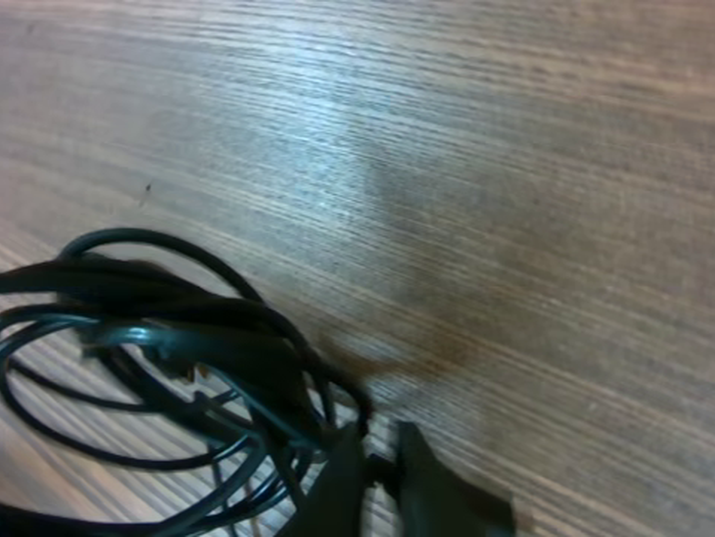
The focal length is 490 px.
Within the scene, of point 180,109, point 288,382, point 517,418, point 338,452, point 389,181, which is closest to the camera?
point 338,452

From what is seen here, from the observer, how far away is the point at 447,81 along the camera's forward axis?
0.17 meters

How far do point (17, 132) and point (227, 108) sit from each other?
0.546ft

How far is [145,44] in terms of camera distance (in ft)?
0.80

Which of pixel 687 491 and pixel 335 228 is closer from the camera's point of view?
pixel 687 491

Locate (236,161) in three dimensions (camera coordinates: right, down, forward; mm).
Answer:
(-53, -47, 215)

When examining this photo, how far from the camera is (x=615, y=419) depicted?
142mm

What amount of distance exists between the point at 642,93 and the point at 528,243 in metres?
0.06

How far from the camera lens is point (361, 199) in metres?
0.18

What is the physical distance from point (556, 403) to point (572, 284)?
0.04 metres

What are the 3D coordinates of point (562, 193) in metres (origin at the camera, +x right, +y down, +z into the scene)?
(0.065, -0.024, 0.150)

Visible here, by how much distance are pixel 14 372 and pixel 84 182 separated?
0.417 feet

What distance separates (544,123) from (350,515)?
0.444 feet

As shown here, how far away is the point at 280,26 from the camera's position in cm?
20.4

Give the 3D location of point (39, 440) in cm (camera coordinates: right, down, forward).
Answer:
(-18.2, 9.9, 28.7)

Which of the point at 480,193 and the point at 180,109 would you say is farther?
the point at 180,109

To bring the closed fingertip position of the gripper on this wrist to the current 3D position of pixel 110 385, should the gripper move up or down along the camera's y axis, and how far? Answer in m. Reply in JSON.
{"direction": "down", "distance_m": 0.026}

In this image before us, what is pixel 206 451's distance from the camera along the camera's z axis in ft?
0.73

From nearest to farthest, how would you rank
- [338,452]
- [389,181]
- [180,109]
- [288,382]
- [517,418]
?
[338,452]
[288,382]
[517,418]
[389,181]
[180,109]

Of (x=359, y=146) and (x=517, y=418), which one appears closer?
(x=517, y=418)

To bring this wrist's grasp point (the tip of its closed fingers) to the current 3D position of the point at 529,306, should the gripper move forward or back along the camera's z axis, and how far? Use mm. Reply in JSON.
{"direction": "forward", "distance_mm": 60}

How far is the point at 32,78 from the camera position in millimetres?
291

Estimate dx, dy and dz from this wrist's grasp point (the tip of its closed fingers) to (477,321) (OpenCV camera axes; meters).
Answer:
(0.036, -0.017, 0.068)

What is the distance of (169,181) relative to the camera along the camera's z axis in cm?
23.5

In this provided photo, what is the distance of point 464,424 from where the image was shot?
165 mm

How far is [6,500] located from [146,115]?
0.819 ft

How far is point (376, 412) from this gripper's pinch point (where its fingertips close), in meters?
0.09
